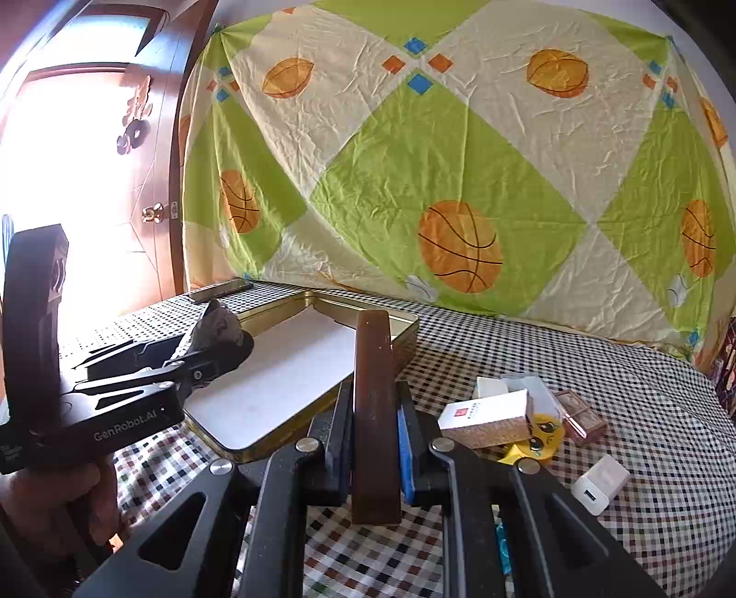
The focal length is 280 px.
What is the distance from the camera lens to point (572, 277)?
400 mm

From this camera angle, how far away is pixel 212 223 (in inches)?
25.97

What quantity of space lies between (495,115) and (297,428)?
527mm

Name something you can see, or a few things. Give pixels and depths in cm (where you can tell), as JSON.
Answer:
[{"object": "long brown bar", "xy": [373, 414], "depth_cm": 9.7}, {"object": "small brown case", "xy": [579, 416], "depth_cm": 21.5}, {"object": "white charger", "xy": [598, 483]}, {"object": "yellow emoji block", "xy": [543, 437], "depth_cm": 17.9}, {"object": "geode", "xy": [218, 327], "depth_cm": 15.7}]

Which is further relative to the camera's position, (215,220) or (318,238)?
(215,220)

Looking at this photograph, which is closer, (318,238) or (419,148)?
(419,148)

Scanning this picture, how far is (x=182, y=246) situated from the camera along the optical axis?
0.662 metres

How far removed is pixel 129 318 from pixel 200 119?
56.6cm

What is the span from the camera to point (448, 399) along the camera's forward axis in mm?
281

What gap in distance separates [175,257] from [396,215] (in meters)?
0.682

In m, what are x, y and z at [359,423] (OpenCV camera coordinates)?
(-0.004, 0.038, 0.095)

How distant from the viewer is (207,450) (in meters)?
0.187

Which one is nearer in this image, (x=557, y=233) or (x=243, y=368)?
(x=243, y=368)

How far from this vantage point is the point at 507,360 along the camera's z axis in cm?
35.8

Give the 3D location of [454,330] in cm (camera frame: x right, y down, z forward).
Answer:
(13.6, 2.2, 44.9)

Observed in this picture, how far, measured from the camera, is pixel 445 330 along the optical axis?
0.444 meters

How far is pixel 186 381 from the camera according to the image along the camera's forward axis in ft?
0.402

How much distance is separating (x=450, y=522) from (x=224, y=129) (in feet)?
2.667
